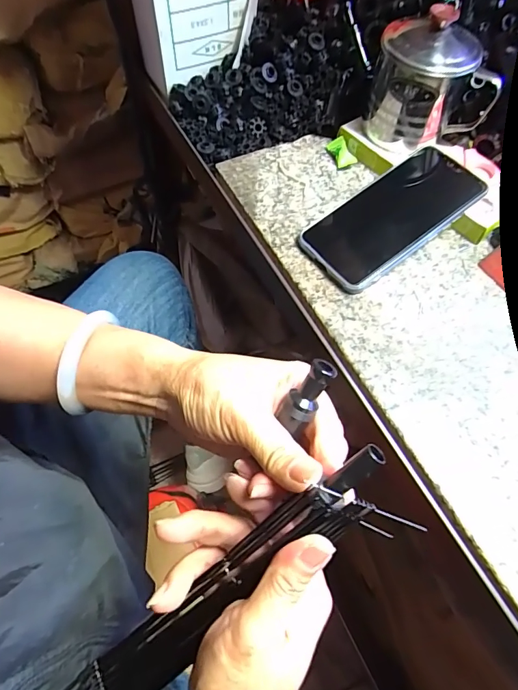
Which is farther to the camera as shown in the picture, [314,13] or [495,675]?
[495,675]

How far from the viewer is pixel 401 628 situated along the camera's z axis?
827 millimetres

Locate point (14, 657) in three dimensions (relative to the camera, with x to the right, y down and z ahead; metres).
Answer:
(-0.106, 0.136, 0.179)

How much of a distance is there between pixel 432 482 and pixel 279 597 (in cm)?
13.2

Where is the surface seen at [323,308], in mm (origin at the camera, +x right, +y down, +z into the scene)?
(51, -29, 329)

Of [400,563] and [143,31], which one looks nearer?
[143,31]

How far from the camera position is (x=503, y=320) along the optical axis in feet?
1.08

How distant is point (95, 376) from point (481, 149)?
39.6 cm

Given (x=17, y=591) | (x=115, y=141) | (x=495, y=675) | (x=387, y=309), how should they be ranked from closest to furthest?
(x=17, y=591)
(x=387, y=309)
(x=495, y=675)
(x=115, y=141)

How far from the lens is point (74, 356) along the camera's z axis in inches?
9.70

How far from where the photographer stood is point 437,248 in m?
0.36

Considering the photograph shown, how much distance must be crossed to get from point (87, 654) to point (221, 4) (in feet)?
1.92

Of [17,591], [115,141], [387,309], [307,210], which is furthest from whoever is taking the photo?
[115,141]

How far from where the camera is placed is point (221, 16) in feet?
1.45

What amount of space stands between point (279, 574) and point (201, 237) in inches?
28.47

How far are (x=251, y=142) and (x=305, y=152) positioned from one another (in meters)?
0.06

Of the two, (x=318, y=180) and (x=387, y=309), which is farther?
(x=318, y=180)

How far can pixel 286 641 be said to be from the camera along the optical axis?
18.9 centimetres

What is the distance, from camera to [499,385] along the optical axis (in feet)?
0.98

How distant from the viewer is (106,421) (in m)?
0.40

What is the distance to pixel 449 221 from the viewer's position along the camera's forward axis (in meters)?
0.35

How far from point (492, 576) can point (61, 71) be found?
1.10 m

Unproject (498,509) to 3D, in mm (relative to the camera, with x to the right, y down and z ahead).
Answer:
(150, 103, 258)
